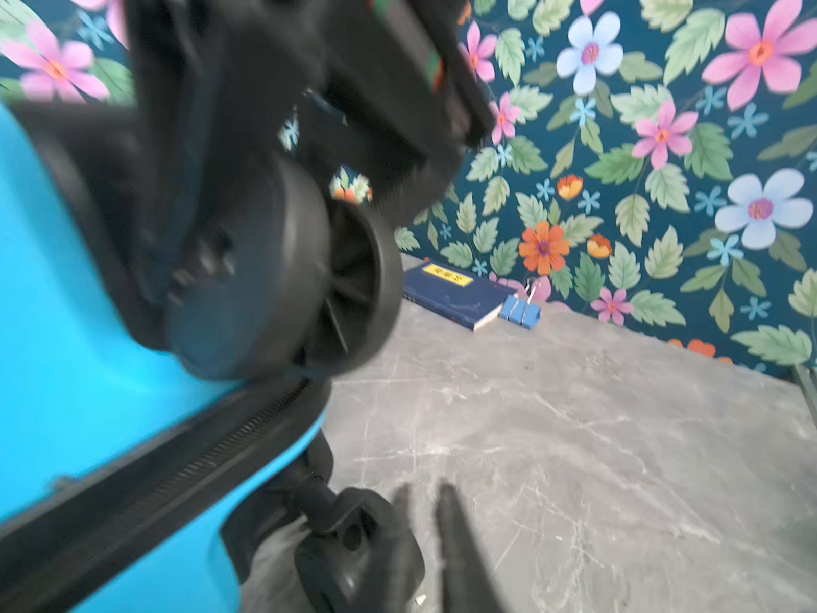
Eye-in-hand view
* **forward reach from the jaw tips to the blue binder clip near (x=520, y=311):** 388 mm
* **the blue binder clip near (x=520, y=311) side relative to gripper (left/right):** right
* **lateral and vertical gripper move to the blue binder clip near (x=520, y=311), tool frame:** 139 mm right, then 144 mm down
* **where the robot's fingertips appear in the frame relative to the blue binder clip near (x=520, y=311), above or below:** below
